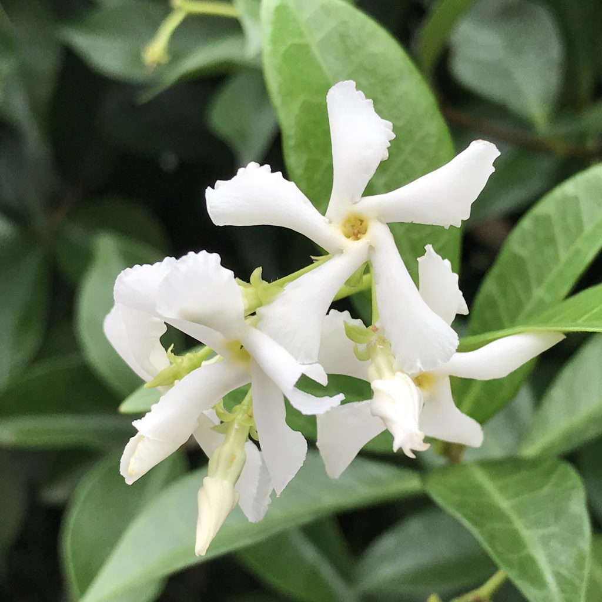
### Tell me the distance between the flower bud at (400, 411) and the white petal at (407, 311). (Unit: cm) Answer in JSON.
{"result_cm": 0.9}

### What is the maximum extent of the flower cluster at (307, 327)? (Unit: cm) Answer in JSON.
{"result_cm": 4.3}

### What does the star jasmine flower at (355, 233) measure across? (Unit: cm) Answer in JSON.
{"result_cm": 2.5}

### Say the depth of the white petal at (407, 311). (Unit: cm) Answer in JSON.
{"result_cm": 8.5}

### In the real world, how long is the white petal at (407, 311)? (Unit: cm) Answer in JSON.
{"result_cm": 1.3}

